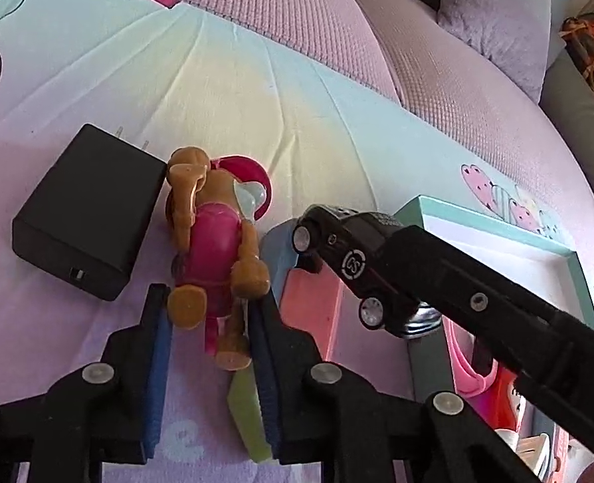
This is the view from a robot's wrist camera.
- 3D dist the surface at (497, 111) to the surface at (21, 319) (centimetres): 63.6
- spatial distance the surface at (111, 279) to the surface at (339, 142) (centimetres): 18.0
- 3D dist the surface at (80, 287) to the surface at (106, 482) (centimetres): 6.9
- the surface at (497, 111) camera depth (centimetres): 55.2
